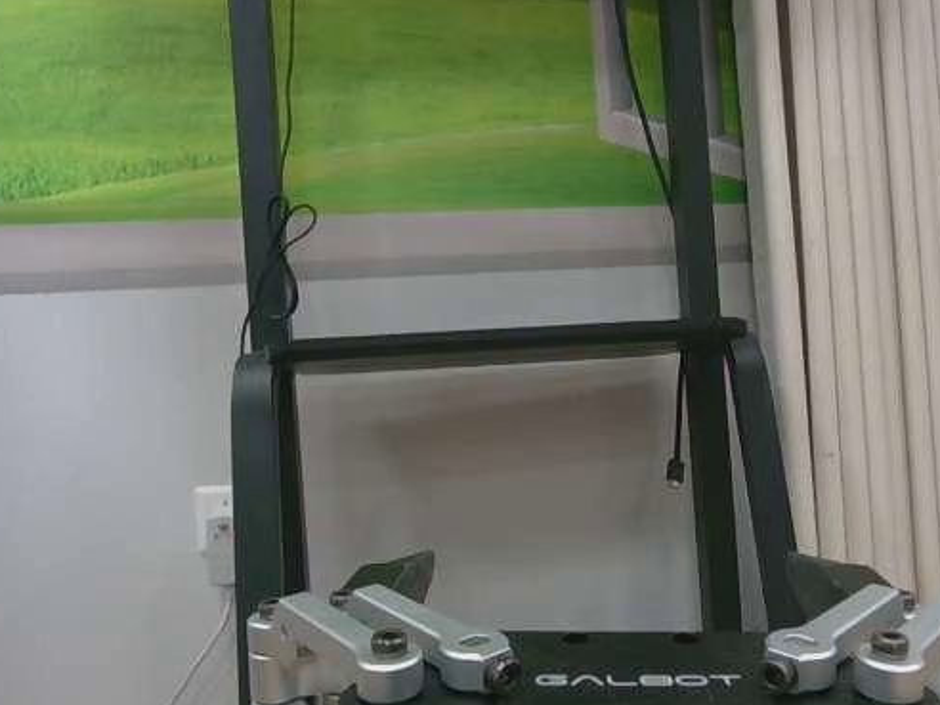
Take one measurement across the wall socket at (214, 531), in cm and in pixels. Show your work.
Actual size ~ 12.4 cm
Opposite edges: (212, 485), (217, 585)
Size in the image = sqrt((217 - 212)**2 + (585 - 485)**2) = 100 px
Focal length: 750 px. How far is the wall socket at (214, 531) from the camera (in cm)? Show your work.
Depth = focal length * actual size / size in the image = 750 * 12.4 / 100 = 93.0 cm
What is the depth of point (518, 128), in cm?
101.2
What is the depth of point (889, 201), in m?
0.97
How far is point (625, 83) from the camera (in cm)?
103.9
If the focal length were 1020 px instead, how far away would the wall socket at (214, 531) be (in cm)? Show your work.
Depth = focal length * actual size / size in the image = 1020 * 12.4 / 100 = 126.5 cm
